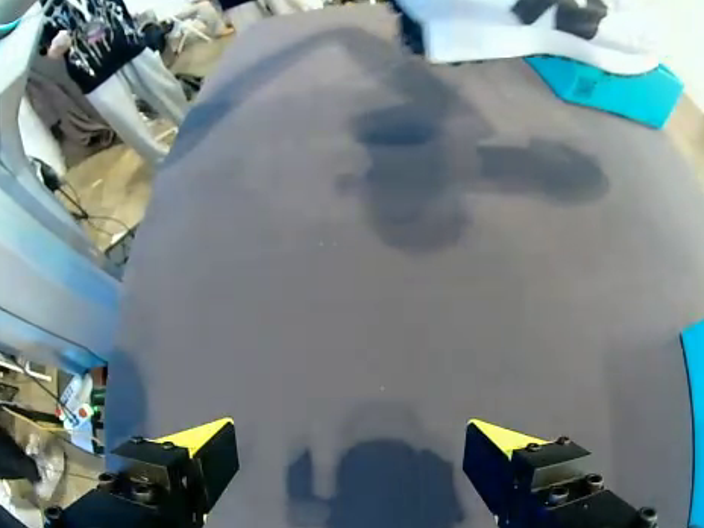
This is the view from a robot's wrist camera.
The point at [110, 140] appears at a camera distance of 76 inches.
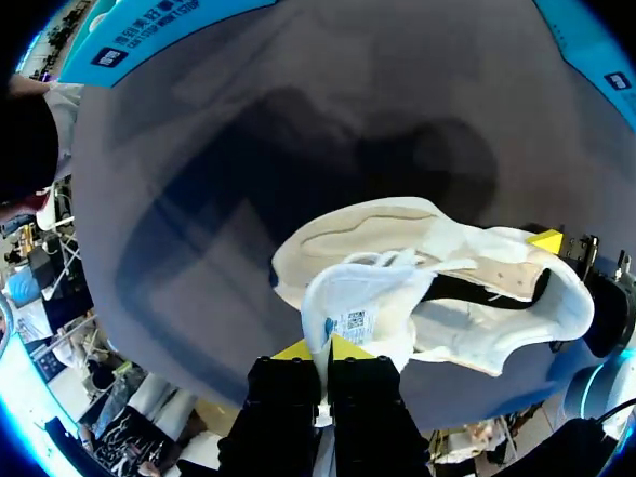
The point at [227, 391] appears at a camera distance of 12 inches.
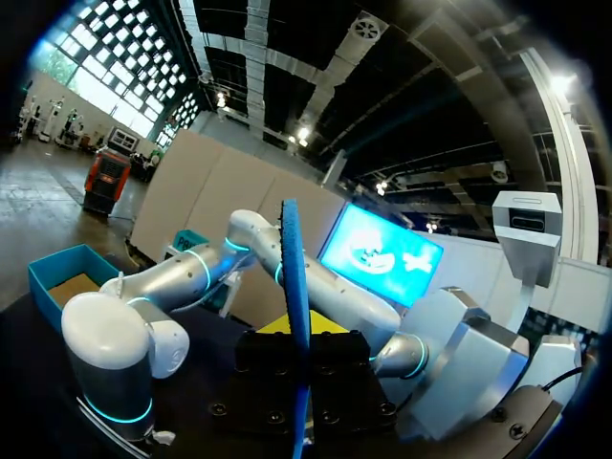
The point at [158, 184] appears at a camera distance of 81 inches.
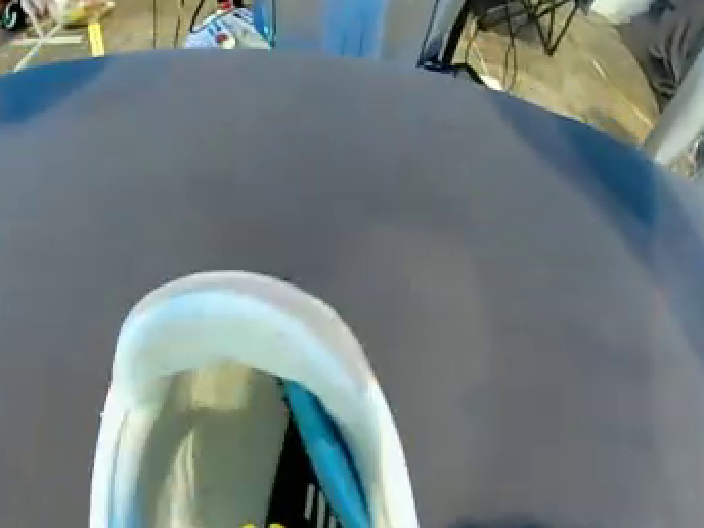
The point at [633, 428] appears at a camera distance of 8 inches.
